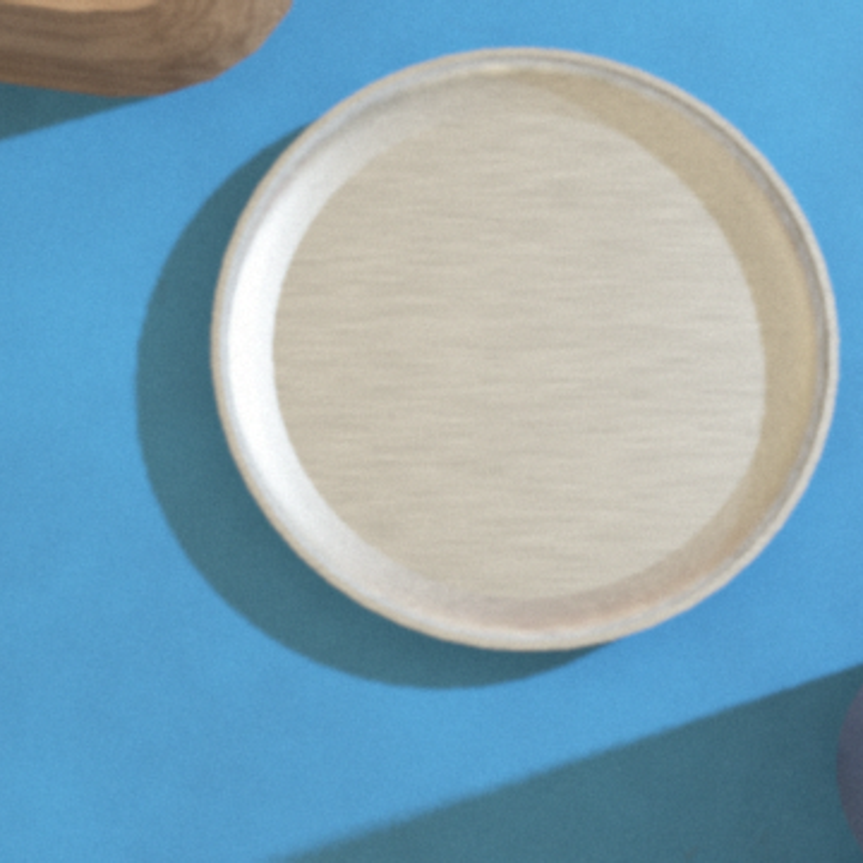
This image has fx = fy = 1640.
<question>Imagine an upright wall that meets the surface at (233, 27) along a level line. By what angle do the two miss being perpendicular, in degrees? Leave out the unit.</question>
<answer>90</answer>
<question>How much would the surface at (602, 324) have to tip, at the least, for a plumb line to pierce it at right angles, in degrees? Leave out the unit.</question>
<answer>0</answer>
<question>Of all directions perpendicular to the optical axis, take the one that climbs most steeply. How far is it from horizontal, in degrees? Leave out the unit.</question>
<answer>13</answer>
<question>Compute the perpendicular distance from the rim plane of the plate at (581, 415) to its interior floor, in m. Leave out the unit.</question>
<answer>0.008</answer>
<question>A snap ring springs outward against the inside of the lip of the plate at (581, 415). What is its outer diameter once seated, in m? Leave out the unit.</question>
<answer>0.128</answer>
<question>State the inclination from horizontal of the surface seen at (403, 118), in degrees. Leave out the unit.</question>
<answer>23</answer>
